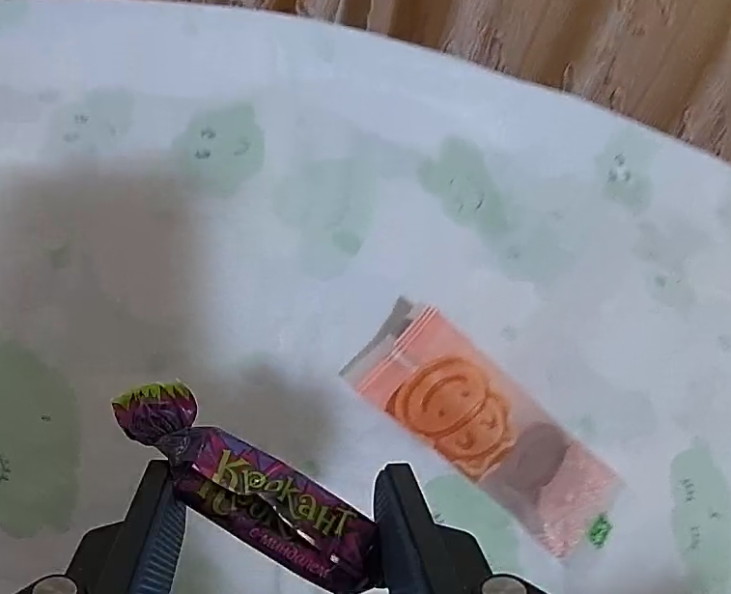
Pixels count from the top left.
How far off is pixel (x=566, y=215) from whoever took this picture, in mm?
309 mm
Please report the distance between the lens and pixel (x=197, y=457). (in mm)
110 mm
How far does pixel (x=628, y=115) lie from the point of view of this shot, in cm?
90 cm
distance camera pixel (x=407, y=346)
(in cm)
22 cm
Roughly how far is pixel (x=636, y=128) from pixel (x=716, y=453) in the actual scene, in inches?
8 in
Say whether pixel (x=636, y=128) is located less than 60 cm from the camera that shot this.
yes
